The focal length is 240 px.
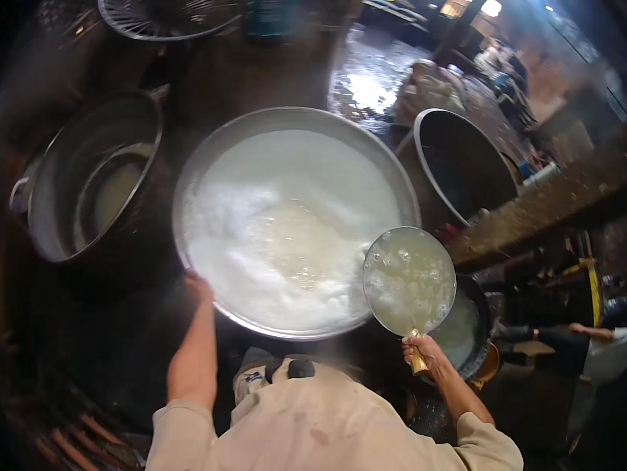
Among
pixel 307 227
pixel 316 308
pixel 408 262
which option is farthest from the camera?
pixel 307 227

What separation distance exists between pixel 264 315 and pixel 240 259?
18.7cm

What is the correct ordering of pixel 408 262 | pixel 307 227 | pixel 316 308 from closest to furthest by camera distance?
pixel 408 262, pixel 316 308, pixel 307 227

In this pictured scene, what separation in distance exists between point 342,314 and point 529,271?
2.107 meters

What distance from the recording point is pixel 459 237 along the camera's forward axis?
79.9 cm

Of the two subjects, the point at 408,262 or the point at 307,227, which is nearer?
the point at 408,262

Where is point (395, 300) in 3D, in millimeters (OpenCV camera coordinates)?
(201, 162, 560)

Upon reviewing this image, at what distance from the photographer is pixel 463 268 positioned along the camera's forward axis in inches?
31.11

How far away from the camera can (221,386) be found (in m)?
1.007

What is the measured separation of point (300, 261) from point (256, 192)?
0.274 metres

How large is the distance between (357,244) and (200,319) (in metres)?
0.547

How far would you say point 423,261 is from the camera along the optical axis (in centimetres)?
59.9

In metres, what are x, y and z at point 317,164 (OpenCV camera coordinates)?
(0.012, -0.256, 0.852)

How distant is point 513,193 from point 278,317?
139.9cm

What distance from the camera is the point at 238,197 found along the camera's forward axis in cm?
77.1

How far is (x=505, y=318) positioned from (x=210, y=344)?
2.808 m

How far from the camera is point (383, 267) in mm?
582

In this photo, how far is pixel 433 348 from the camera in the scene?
0.466 meters

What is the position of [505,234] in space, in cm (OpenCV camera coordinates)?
(58.6, -0.6, 56.8)

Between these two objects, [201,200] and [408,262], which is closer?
[408,262]

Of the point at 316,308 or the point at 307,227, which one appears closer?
the point at 316,308

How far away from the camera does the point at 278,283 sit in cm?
72.2

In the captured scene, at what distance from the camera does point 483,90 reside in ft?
8.658
